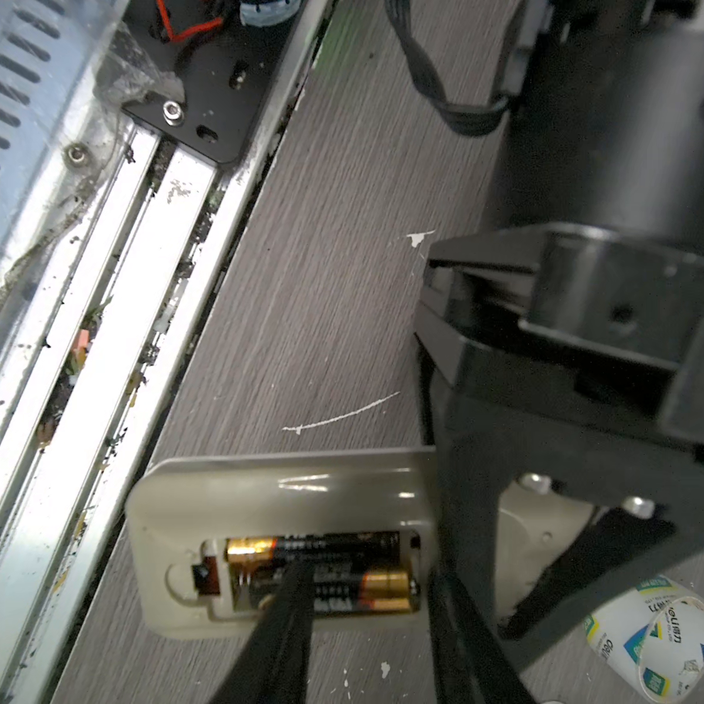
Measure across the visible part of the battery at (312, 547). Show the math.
Actual span ~ 4.5 cm
Edge pixels: (226, 548), (399, 547)
Span in pixels = sqrt((399 - 226)**2 + (548 - 547)**2) = 173 px
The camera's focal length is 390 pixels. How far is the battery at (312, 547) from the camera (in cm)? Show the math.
Distance = focal length * actual span / span in pixels = 390 * 4.5 / 173 = 10.1 cm
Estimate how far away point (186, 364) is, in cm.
22.8
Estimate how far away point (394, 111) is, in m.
0.256
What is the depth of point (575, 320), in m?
0.049
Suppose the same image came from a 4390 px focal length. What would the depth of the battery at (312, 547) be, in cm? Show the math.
Distance = focal length * actual span / span in pixels = 4390 * 4.5 / 173 = 114.2 cm
